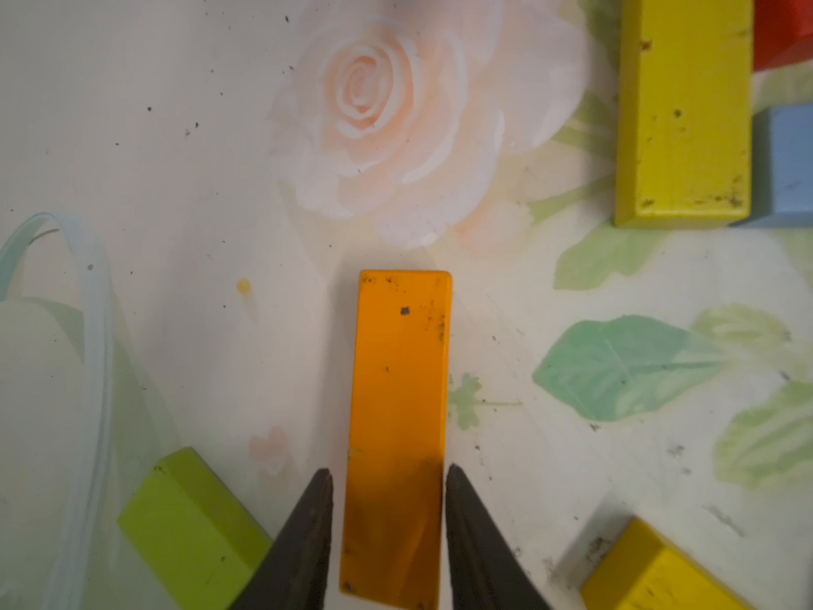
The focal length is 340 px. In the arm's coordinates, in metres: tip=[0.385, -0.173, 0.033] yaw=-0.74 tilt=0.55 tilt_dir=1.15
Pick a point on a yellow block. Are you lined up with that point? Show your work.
Yellow block: pixel (394, 490)
Where the gripper would land: (394, 483)
Offset right in the picture ~ 0.000 m
Offset up in the picture ~ -0.001 m
Picture right, in the arm's axes = (cos(yaw), sin(yaw)) = (cos(-0.74), sin(-0.74)) = (0.738, -0.674)
Picture up, in the arm's axes = (-sin(yaw), cos(yaw)) = (0.674, 0.738)
Move = offset right * picture right + offset up * picture up = 0.000 * (0.738, -0.674) + (-0.001) * (0.674, 0.738) = (-0.001, -0.001) m
Target = tip + move = (0.385, -0.173) + (-0.001, -0.001) = (0.384, -0.174) m
Length of the move = sqrt((-0.001)**2 + (-0.001)**2) = 0.001 m
Lined up (within 0.02 m)? 0.001 < 0.02, so yes
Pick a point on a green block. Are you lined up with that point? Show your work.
Green block: pixel (190, 528)
Where the gripper would land: (394, 483)
Offset right in the picture ~ -0.077 m
Offset up in the picture ~ -0.027 m
Picture right, in the arm's axes = (cos(yaw), sin(yaw)) = (cos(-0.74), sin(-0.74)) = (0.738, -0.674)
Picture up, in the arm's axes = (-sin(yaw), cos(yaw)) = (0.674, 0.738)
Move = offset right * picture right + offset up * picture up = -0.077 * (0.738, -0.674) + (-0.027) * (0.674, 0.738) = (-0.075, 0.032) m
Target = tip + move = (0.385, -0.173) + (-0.075, 0.032) = (0.310, -0.141) m
Length of the move = sqrt((-0.075)**2 + 0.032**2) = 0.082 m
Lined up (within 0.02 m)? 0.082 >= 0.02, so no
